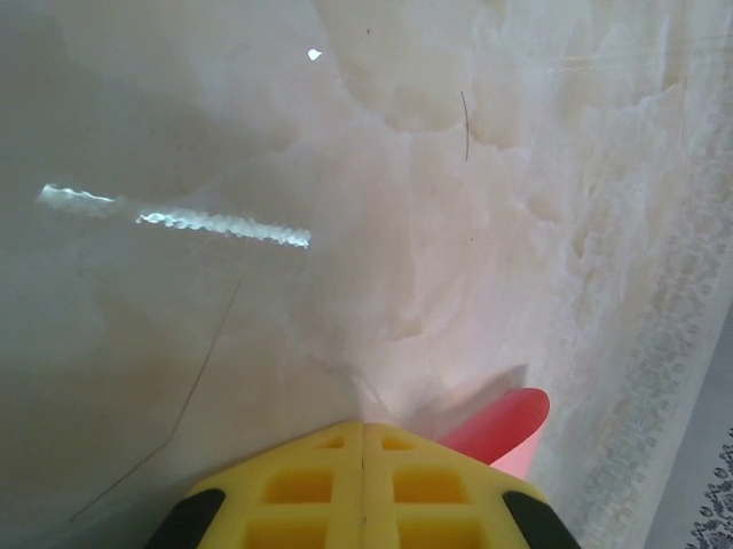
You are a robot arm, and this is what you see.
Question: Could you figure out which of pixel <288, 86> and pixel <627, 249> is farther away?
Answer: That's pixel <627, 249>.

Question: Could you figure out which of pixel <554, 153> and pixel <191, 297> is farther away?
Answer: That's pixel <554, 153>.

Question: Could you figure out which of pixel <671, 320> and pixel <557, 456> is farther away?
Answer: That's pixel <671, 320>.

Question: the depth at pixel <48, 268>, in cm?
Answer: I'd estimate 4.9 cm.

